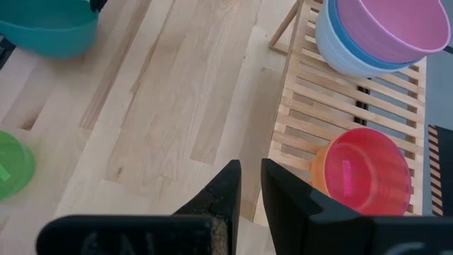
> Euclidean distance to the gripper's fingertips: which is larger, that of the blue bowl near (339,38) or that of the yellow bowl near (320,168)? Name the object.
The blue bowl.
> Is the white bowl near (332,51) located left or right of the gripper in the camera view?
Right.
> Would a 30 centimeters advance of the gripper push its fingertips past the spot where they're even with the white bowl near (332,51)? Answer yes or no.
Yes.
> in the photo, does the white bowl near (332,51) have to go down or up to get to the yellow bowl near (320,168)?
Down.
